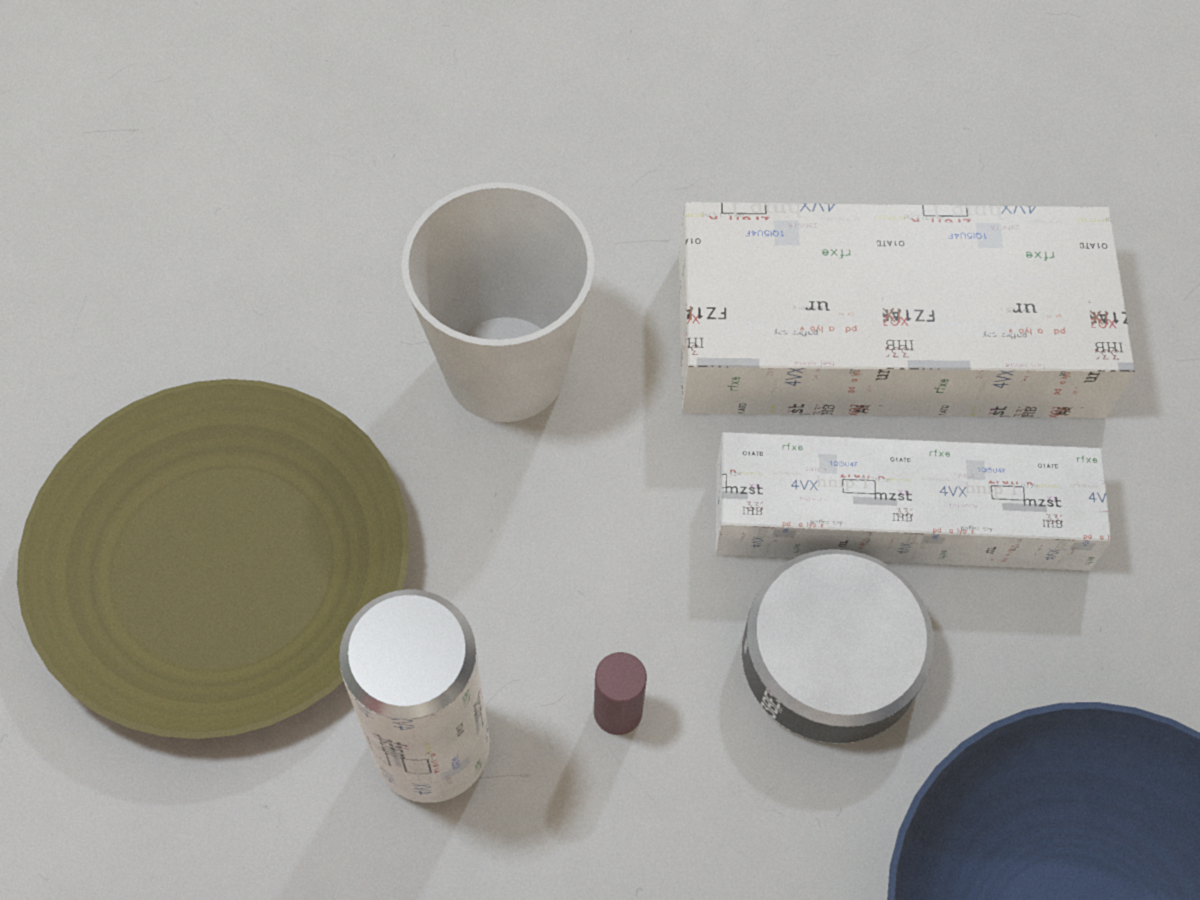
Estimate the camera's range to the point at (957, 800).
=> 741 millimetres.
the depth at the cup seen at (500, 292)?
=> 856 millimetres.
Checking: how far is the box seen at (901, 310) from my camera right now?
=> 825 millimetres.
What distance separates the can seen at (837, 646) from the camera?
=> 764 millimetres.
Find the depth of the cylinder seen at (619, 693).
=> 736 millimetres.
